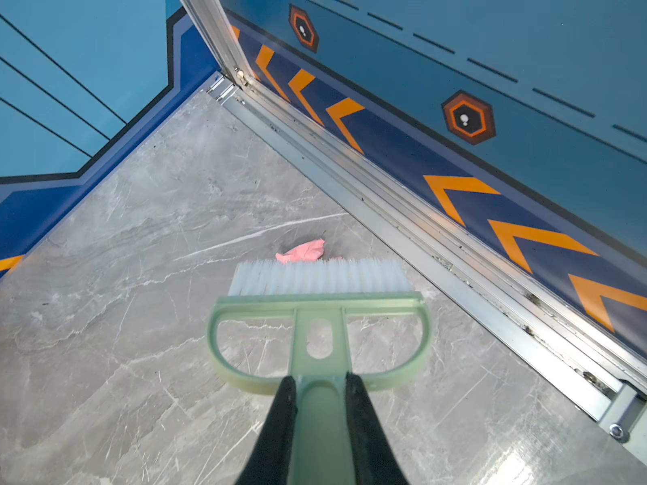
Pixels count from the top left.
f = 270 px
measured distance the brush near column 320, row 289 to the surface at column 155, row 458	11.9 inches.
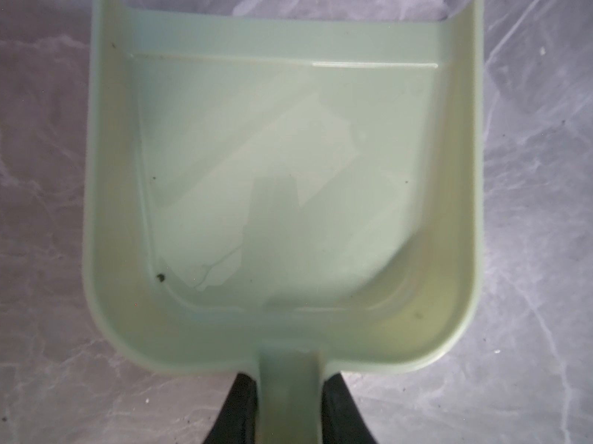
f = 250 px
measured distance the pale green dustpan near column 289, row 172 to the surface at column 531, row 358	5.1 inches.
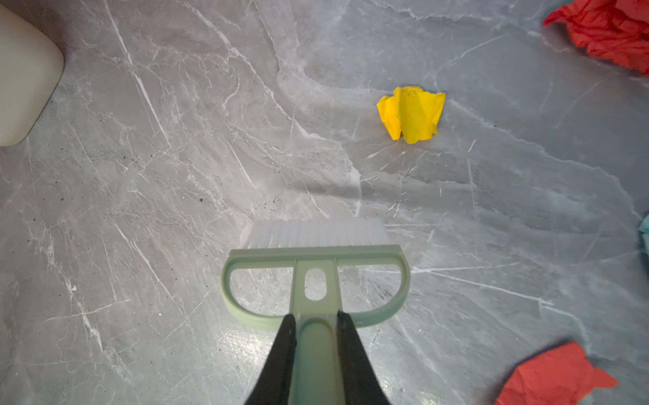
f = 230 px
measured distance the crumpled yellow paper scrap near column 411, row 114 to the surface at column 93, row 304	16.1 inches.
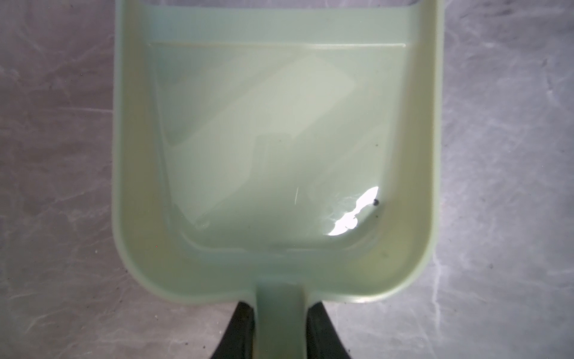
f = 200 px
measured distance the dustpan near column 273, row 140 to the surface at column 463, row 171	3.6 inches.
